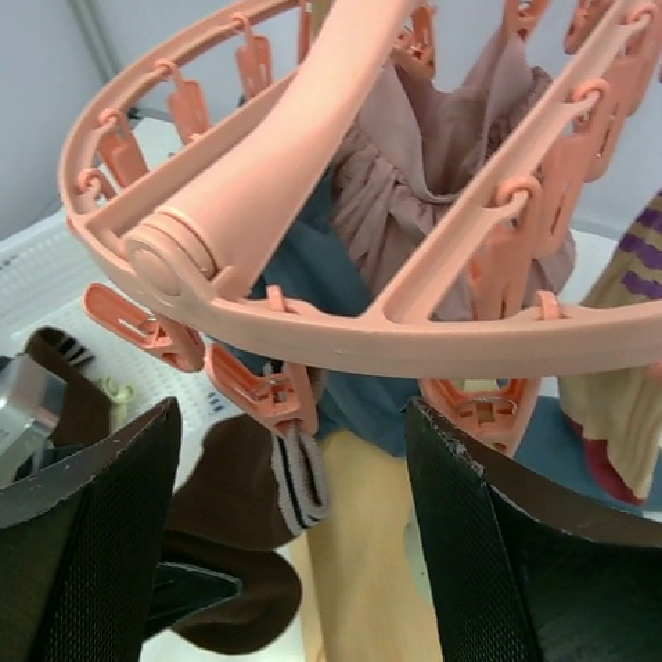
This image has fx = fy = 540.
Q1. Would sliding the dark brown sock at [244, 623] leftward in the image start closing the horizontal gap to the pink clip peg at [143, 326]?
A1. Yes

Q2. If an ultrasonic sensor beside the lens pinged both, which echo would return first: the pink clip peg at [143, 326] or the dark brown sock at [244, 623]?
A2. The pink clip peg

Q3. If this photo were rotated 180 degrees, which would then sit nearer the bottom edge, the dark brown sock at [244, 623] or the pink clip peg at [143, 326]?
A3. The pink clip peg

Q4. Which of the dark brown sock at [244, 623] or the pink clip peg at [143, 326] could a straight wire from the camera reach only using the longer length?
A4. The dark brown sock

